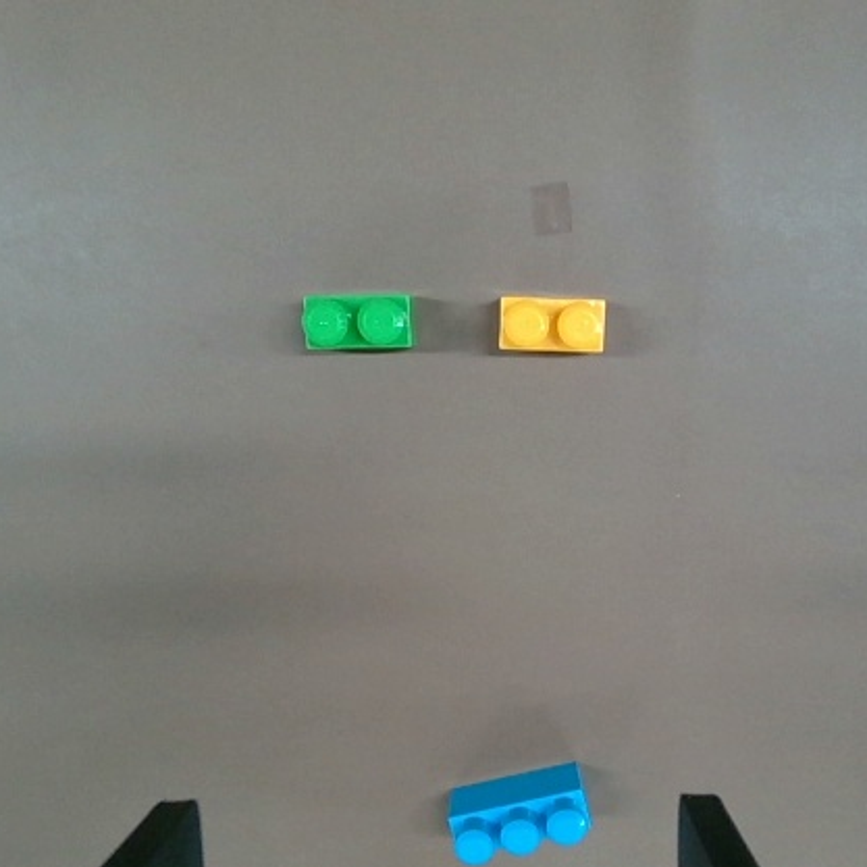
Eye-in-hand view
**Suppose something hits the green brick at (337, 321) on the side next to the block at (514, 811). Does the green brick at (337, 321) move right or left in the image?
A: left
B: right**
A: left

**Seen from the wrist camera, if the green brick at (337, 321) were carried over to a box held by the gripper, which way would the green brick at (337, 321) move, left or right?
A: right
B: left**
A: right

